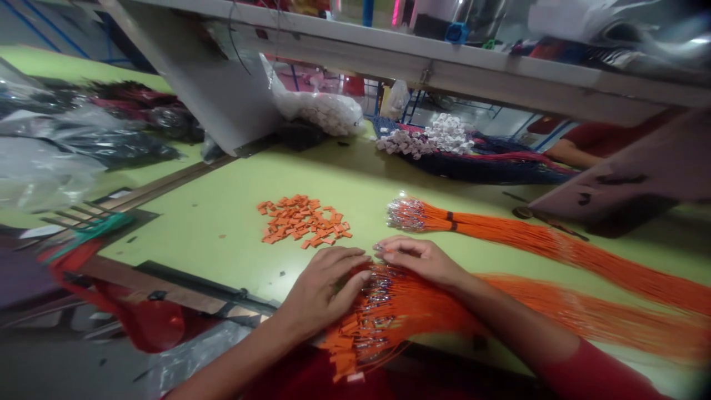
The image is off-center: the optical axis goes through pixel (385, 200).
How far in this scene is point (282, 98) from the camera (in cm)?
52.0

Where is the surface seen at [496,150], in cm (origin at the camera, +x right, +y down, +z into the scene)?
(48.5, -28.8, 76.9)

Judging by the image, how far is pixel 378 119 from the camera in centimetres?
80.4

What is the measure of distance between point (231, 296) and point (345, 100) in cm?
73.1

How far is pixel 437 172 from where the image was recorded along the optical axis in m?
0.583

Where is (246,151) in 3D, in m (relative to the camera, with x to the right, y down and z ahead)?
(-0.419, -0.197, 0.537)

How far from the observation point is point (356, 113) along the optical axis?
25.43 inches

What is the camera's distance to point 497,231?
1.322ft

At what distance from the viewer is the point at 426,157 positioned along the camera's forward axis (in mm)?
598

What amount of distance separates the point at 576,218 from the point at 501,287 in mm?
429

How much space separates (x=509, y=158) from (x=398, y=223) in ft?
1.996

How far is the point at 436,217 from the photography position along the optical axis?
0.405 m

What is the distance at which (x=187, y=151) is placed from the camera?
503mm

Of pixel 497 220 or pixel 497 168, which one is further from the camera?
pixel 497 168

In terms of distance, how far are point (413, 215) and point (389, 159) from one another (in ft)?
1.070

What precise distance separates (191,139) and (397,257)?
2.499ft

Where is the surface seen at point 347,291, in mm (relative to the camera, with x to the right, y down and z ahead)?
(-47, 153, 223)

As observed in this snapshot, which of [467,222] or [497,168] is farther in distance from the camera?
[497,168]

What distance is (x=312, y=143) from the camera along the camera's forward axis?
0.608m

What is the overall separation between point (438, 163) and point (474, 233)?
0.323m
